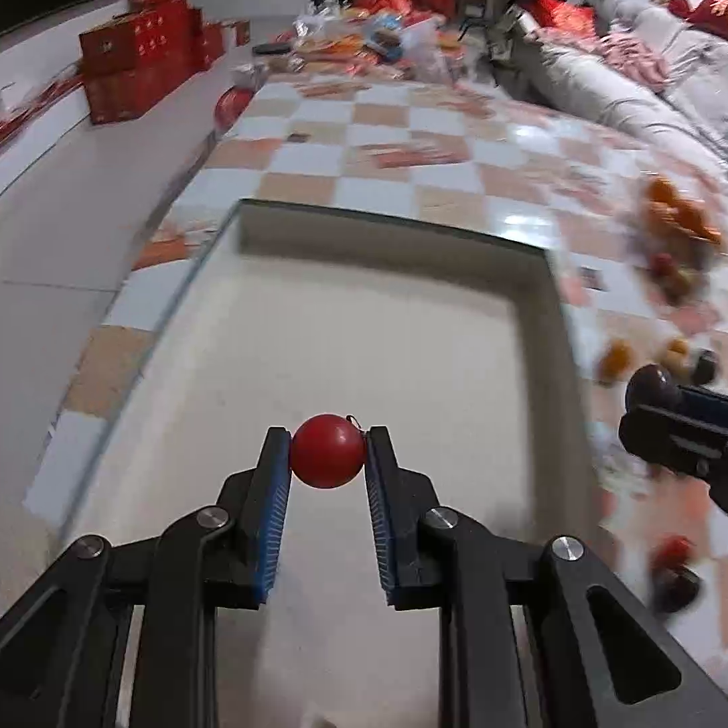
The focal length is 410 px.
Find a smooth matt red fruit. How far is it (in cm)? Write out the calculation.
Location: (328, 460)
Edges: (328, 413), (328, 489)
Size in the image = 489 - 413 = 76 px
True size: about 2.2 cm
Depth = focal length * true size / size in the image = 410 * 2.2 / 76 = 11.9 cm
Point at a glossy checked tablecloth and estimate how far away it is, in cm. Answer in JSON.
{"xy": [392, 144], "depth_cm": 39.0}
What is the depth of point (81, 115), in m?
1.686
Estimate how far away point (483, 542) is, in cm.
6.9
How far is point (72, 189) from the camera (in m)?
1.372
